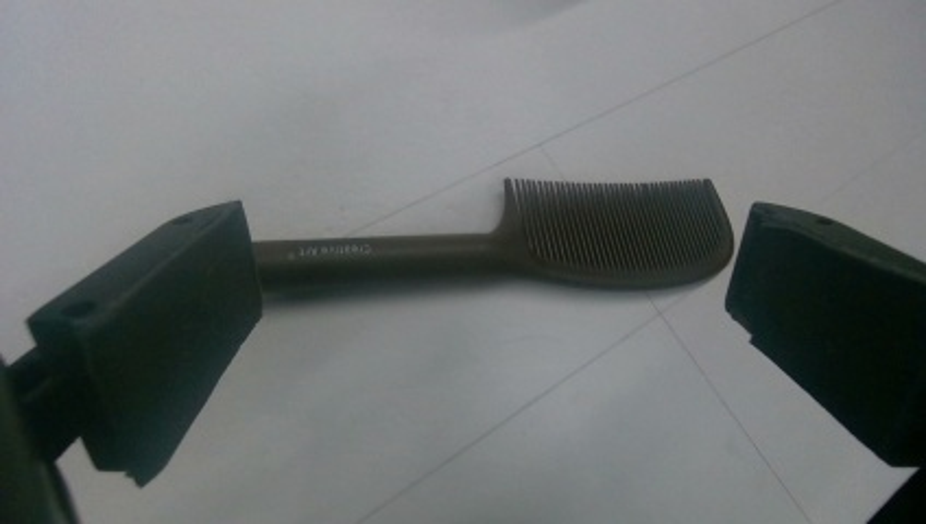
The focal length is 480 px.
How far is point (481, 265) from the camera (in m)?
0.184
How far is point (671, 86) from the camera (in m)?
0.245
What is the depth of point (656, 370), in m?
0.193
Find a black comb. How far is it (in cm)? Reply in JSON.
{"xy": [608, 234], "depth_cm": 20.2}
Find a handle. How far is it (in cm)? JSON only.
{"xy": [339, 260], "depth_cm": 17.1}
